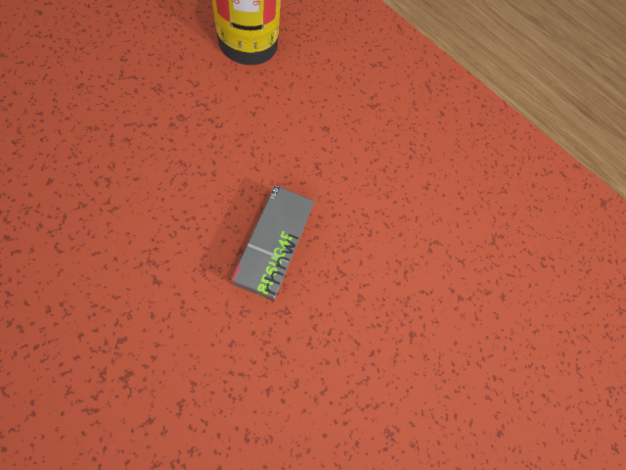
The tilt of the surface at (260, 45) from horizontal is 90 degrees.
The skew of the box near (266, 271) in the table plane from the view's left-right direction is 69 degrees.
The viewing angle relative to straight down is 19 degrees.
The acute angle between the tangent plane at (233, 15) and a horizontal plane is 90 degrees.
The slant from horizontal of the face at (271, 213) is 0 degrees.
